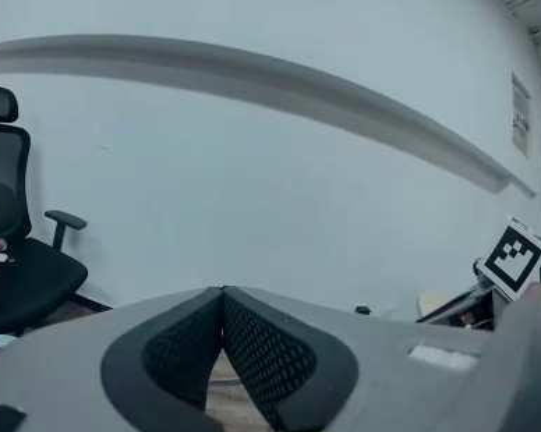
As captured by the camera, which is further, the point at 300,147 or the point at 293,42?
the point at 300,147

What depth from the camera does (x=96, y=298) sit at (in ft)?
3.17

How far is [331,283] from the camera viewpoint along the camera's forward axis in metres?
1.17

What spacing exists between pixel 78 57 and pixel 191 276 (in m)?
1.31

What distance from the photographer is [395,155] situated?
1045 mm

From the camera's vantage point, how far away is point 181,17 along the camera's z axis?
55.2 centimetres

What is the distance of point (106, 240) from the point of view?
0.89 metres

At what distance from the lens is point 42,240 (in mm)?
809

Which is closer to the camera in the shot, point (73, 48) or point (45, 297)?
point (45, 297)

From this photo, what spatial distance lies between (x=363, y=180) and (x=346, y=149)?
0.18 metres

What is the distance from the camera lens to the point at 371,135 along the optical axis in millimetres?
992

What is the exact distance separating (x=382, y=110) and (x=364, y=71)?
0.906ft

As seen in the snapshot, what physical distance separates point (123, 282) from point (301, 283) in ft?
3.14

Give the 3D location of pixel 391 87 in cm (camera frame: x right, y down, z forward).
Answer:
(56.3, -53.9, 79.4)

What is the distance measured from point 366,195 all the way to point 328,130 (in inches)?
15.17

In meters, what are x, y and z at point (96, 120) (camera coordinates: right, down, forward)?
(-0.821, -0.441, 0.717)

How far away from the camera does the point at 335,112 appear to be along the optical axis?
0.93 metres

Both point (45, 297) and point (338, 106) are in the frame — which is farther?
point (338, 106)

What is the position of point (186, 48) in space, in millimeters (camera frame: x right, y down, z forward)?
(-321, -687, 640)

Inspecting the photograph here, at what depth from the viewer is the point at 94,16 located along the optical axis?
447 millimetres

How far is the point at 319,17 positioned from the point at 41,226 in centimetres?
181.8
